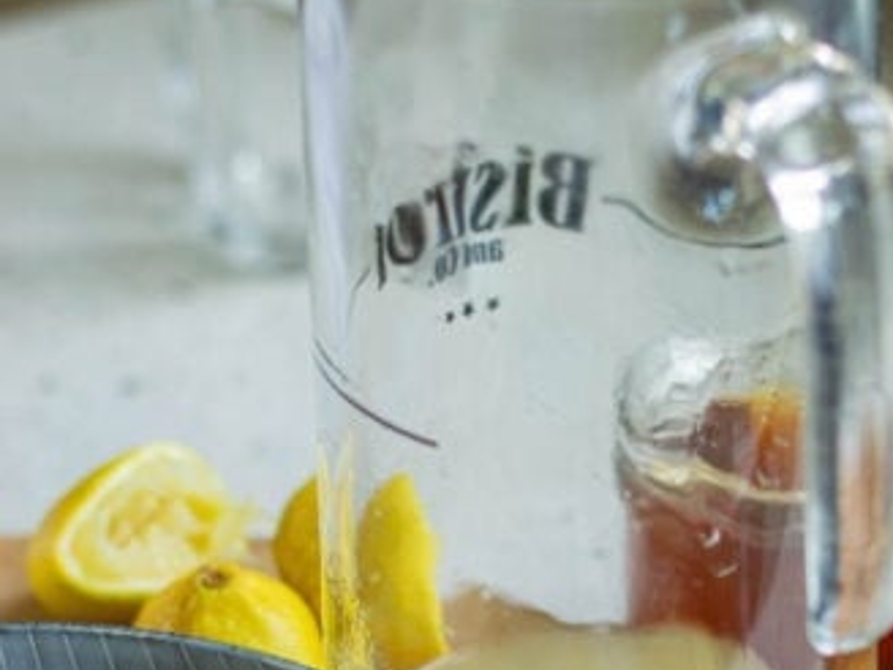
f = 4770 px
Q1. What's the length of the vector from the glass pitcher at (611, 311) to the spot at (573, 110)?
Options: 3.2 inches | 1.8 inches
A1. 1.8 inches

Q2. What's the length of the vector from the spot at (676, 145) to the pitcher handle at (839, 284)?
Options: 3.1 inches | 1.7 inches
A2. 1.7 inches

Q3. What's the length of the vector from the spot at (382, 567) to the spot at (518, 58)?
Options: 4.5 inches | 2.8 inches
A3. 4.5 inches

Q4. depth of the pitcher handle
Options: 48.0 inches | 19.5 inches | 30.6 inches | 75.4 inches
A4. 30.6 inches

Q5. How far back from the lens is the glass pitcher at (611, 311)?
Options: 52.6 inches | 33.6 inches | 21.5 inches | 82.3 inches
A5. 33.6 inches

